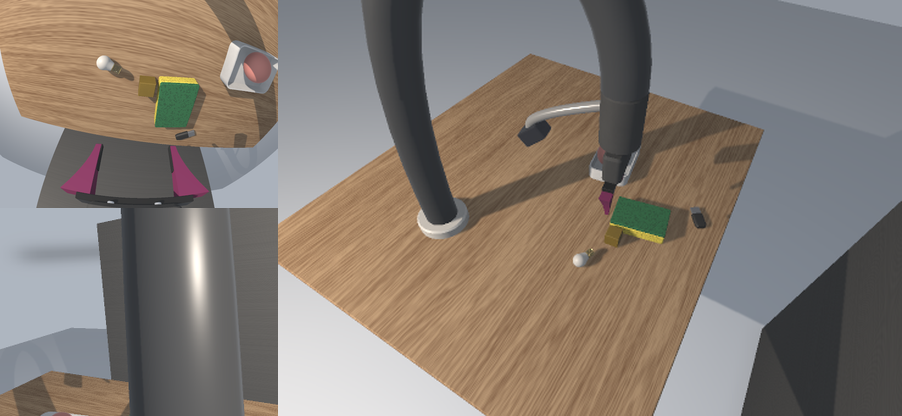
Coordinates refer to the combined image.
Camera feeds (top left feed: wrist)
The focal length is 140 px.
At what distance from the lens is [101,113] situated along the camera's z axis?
11.55 inches

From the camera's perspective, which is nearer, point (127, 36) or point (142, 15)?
point (142, 15)

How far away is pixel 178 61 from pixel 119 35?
104mm

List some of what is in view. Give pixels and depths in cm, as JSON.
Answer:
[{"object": "ball", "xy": [257, 67], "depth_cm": 16.0}, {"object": "sponge", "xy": [175, 101], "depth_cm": 23.6}, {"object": "cube", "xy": [146, 86], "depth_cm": 21.8}, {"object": "bulb", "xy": [108, 64], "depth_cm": 20.0}, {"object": "plug", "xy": [185, 135], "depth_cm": 32.3}, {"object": "tray", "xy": [238, 71], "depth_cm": 21.7}]

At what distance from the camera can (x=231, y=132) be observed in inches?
13.41

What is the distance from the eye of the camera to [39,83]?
0.24m

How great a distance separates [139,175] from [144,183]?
48mm

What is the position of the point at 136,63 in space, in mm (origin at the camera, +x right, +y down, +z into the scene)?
(-5, -67, 220)

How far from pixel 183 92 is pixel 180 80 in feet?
0.07

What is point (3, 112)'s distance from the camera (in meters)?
1.58

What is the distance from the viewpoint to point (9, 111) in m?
1.57

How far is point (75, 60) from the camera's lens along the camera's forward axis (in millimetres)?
214

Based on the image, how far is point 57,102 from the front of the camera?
0.27m

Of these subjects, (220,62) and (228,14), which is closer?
(228,14)

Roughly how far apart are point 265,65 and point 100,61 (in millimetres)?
266

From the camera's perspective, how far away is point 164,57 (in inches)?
8.36

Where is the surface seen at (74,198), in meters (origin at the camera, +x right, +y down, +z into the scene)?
(-0.283, 0.412, 0.459)

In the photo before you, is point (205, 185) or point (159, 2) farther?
point (205, 185)
